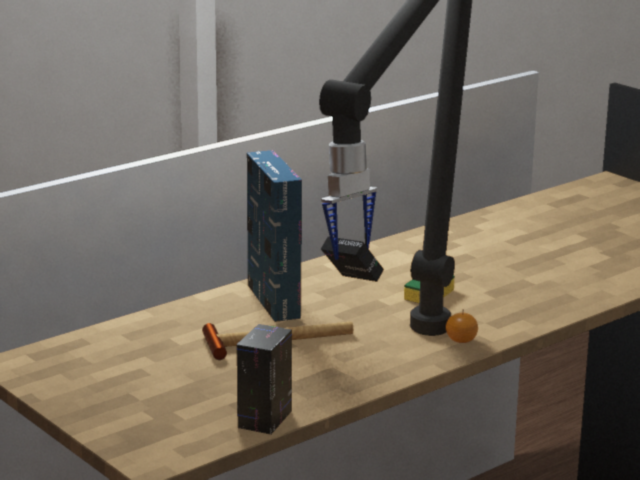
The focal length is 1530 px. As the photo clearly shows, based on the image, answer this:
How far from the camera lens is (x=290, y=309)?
9.746ft

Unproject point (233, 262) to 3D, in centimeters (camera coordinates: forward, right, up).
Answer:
(348.5, -19.7, -5.1)

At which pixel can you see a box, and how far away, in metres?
[274,234], 2.903 metres

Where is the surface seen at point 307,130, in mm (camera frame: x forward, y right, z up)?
(3515, -29, 252)

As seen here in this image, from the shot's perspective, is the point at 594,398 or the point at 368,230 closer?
the point at 368,230

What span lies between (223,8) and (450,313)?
10.324 ft

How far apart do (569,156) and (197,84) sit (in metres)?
1.812

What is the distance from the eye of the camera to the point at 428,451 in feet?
13.559

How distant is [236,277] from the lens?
137.97 inches

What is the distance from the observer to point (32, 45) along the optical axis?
580.6cm

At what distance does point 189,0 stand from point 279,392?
275.5 cm

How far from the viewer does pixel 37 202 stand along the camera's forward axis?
309.9 cm

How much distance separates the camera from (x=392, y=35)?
8.486 ft

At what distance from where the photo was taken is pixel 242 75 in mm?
5949

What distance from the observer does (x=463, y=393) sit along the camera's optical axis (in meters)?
4.158

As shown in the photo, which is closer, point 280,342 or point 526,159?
point 280,342

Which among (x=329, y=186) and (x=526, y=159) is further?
(x=526, y=159)

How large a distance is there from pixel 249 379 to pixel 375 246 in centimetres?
88.6
